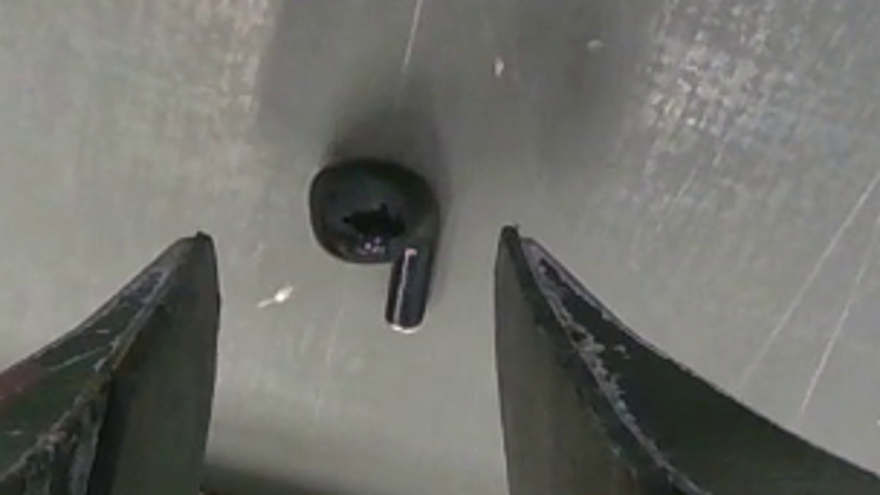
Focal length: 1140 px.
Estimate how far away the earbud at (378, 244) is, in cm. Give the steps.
Actual span ≈ 1.7 cm
Endpoints: (319, 244), (435, 244)
Apparent span = 435 - 319 = 116 px
Distance = focal length × actual span / apparent span = 1140 × 1.7 / 116 = 16.7 cm
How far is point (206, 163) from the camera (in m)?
0.169
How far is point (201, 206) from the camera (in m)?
0.174
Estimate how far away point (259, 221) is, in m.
0.174
